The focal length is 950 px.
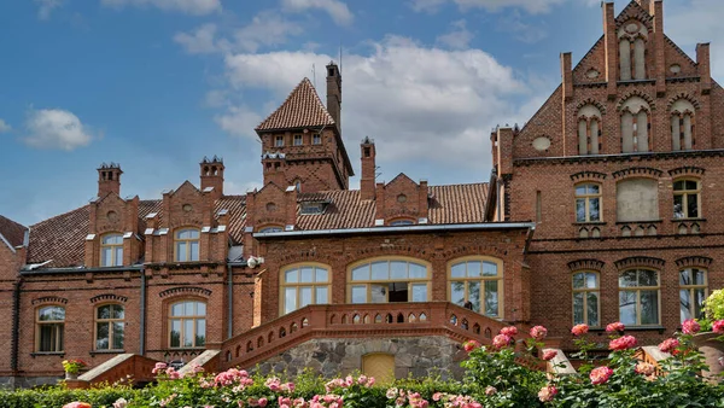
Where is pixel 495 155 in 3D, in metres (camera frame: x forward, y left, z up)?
(38.41, -5.41, 1.98)

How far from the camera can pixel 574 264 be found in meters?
31.9

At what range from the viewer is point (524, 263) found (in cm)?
2900

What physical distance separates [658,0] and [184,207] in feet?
62.6

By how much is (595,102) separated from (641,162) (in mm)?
2583

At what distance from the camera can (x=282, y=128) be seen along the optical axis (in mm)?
49469

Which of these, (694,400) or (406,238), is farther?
(406,238)

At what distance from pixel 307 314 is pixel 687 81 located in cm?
1599

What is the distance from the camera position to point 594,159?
3216 cm

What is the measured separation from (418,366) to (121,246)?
16.6 metres

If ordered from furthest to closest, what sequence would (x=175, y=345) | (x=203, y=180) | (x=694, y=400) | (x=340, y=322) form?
(x=203, y=180) → (x=175, y=345) → (x=340, y=322) → (x=694, y=400)

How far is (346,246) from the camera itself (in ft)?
97.6

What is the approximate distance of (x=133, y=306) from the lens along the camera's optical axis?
3591cm

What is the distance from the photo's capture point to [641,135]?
3228cm

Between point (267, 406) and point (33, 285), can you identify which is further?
point (33, 285)

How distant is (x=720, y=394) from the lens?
13836 millimetres

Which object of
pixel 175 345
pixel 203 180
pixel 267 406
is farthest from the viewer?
pixel 203 180

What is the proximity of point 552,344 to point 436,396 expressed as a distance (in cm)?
940

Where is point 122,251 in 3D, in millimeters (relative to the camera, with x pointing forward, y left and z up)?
(36844, 9317, -1854)

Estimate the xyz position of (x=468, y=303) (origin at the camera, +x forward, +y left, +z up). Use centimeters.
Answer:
(2830, -319, -297)

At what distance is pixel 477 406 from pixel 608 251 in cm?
1994

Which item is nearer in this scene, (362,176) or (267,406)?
(267,406)

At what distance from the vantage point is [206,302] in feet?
117
